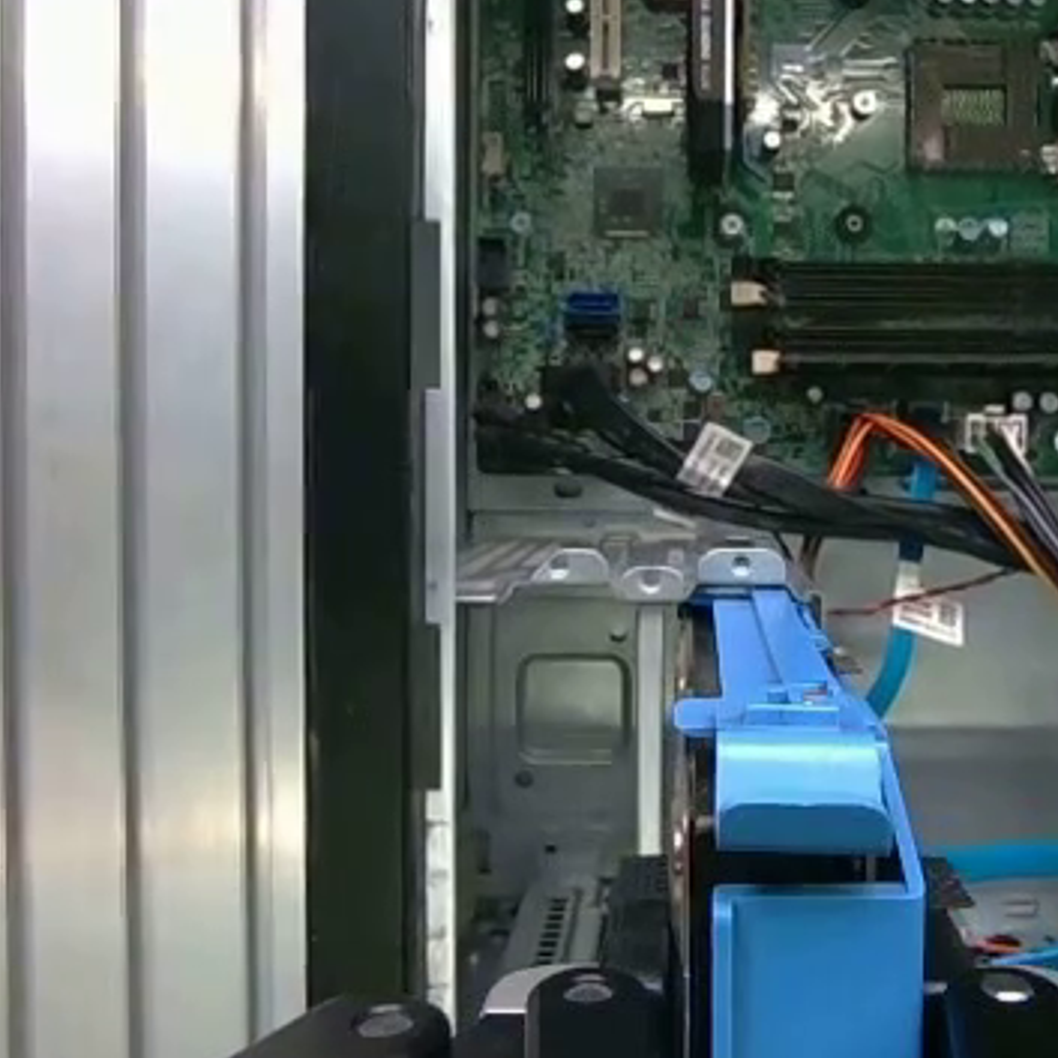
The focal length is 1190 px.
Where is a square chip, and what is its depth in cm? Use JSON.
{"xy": [969, 91], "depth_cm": 37.8}
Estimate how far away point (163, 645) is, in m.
0.391
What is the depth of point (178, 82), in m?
0.391
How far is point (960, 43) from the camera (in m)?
0.377
